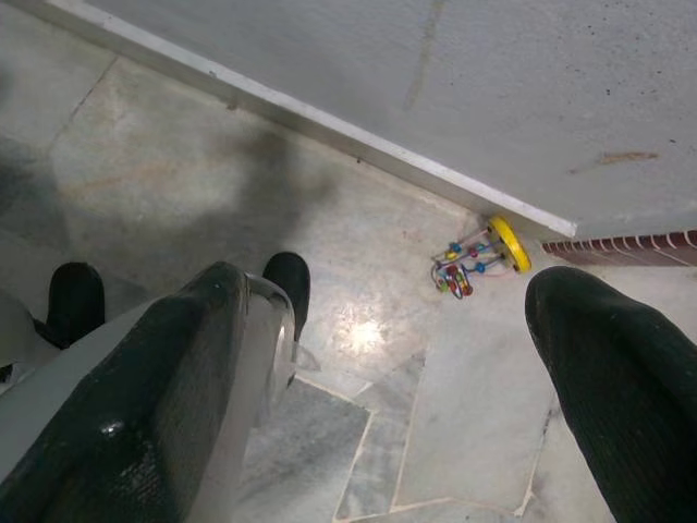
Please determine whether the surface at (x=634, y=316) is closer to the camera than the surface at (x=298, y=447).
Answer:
yes
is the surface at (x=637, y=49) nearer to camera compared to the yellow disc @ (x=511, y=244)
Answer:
yes
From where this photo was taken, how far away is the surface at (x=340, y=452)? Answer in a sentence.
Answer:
I'd say 64.5 cm.
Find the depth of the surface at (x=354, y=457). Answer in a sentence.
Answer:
The surface at (x=354, y=457) sits about 64.7 cm away.
